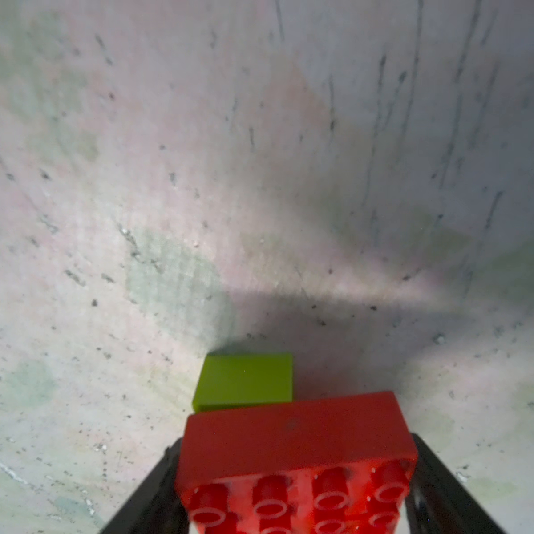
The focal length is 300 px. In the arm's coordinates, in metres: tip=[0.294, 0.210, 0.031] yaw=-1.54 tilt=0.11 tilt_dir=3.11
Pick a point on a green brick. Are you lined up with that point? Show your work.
Green brick: at (242, 379)
Spot straight below the gripper: (292, 447)
Gap right in the image ≈ -0.017 m
Gap up in the image ≈ 0.014 m
Image right, in the arm's axes = (cos(yaw), sin(yaw)) = (cos(-1.54), sin(-1.54)) = (0.031, -1.000)
Image up, in the arm's axes = (-sin(yaw), cos(yaw)) = (1.000, 0.031)
Move = gap right × image right + gap up × image up = -0.017 × (0.031, -1.000) + 0.014 × (1.000, 0.031) = (0.013, 0.017) m
Target = tip + move = (0.294, 0.210) + (0.013, 0.017) = (0.307, 0.227) m
Distance to move = √(0.013² + 0.017²) = 0.021 m
Lined up (within 0.02 m)? 0.021 ≥ 0.02, so no
